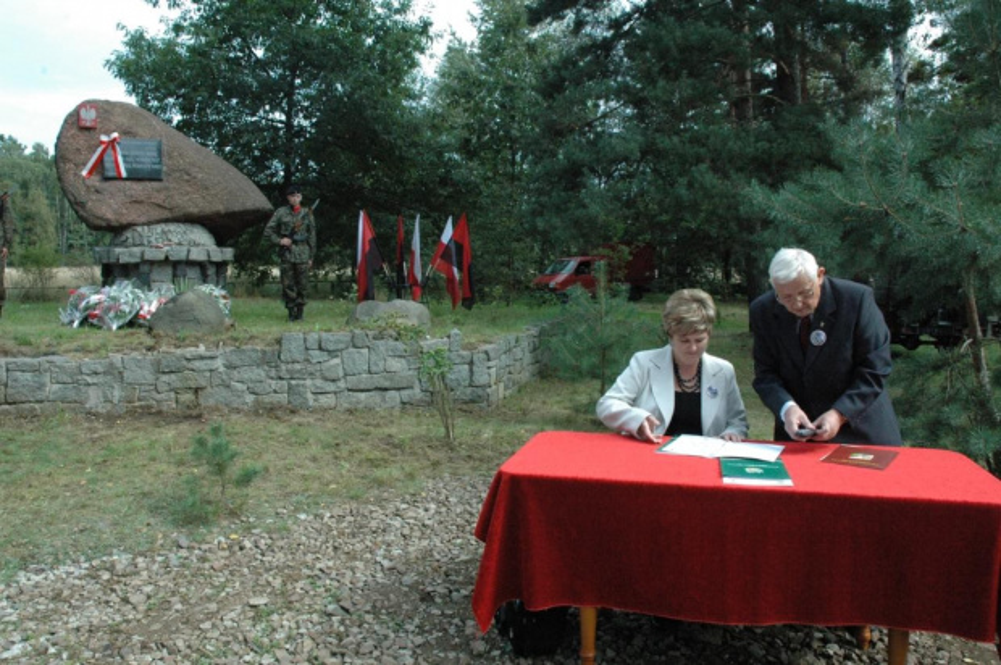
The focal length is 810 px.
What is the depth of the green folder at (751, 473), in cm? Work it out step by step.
Edge pixels: (720, 470), (789, 474)
Actual span ≈ 23.7 cm
Span in pixels = √((789 - 720)² + (474 - 470)²) = 69 px
Depth = focal length × actual span / span in pixels = 810 × 23.7 / 69 = 278.2 cm
